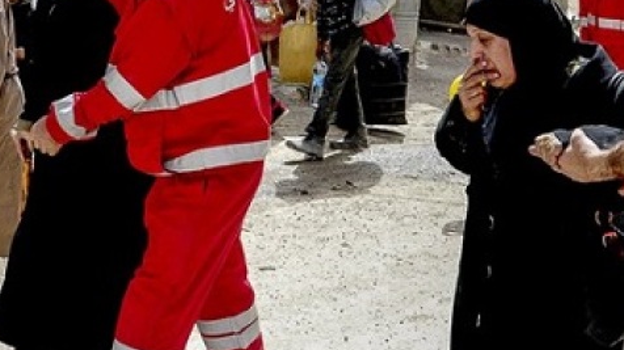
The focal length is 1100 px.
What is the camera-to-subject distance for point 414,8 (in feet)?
36.2

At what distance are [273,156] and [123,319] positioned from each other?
4348 mm

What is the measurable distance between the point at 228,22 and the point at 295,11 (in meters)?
7.30

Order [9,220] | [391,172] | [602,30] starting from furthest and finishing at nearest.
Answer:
[391,172] > [602,30] > [9,220]

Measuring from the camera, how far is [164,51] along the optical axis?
2.89 metres

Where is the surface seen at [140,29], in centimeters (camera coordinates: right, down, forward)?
(-45, -38, 287)

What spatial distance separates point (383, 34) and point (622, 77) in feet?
16.4

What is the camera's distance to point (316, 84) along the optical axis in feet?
27.5

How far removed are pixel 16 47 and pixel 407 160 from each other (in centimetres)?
327

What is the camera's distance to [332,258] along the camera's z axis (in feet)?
17.3

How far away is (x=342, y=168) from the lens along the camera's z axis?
280 inches

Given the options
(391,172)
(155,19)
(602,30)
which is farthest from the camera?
(391,172)

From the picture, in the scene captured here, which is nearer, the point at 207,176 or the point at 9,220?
the point at 207,176

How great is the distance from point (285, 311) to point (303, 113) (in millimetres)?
4317

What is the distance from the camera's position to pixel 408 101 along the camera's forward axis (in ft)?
31.7

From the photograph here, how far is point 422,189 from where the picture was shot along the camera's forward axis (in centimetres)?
666

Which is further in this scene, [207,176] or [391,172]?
[391,172]

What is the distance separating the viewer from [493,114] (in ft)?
8.96

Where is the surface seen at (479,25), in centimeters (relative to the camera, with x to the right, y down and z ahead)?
(39, -35, 261)

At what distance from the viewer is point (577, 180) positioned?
2267 millimetres

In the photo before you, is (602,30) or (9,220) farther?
(602,30)

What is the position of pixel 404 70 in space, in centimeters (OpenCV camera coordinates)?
(67, -76, 804)

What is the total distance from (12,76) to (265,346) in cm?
148
